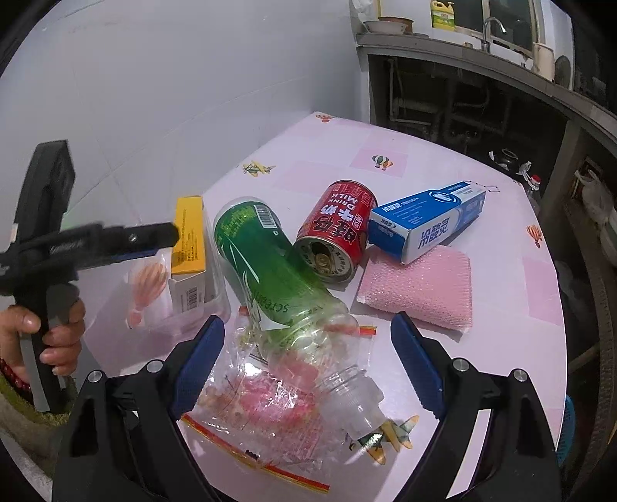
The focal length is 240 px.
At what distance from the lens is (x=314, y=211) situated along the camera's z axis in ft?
0.722

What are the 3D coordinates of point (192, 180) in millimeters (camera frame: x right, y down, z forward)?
(-213, -140, 395)

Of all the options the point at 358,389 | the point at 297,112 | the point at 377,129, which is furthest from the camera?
the point at 297,112

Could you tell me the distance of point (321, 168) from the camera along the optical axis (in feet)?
1.267

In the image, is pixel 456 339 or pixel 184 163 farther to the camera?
pixel 184 163

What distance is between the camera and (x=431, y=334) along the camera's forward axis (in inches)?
7.26

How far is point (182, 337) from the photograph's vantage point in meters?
0.209

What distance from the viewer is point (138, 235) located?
5.18 inches

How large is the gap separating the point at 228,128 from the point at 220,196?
17.6cm

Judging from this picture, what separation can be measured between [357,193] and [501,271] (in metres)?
0.201

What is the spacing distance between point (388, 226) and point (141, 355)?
0.280 m

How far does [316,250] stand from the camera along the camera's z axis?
21.0 cm

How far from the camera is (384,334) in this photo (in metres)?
0.191

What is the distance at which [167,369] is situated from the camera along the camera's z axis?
2.70 inches

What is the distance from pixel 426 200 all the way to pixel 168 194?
0.397 m

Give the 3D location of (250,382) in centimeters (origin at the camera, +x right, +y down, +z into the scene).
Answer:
(-4.6, 10.6, 17.5)

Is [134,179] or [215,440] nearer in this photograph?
[215,440]

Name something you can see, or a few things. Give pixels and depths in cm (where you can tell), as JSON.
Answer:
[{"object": "pink table", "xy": [430, 164], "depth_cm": 37.5}, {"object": "green plastic bottle", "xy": [270, 278], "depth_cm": 16.7}, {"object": "clear zip bag", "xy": [266, 409]}]
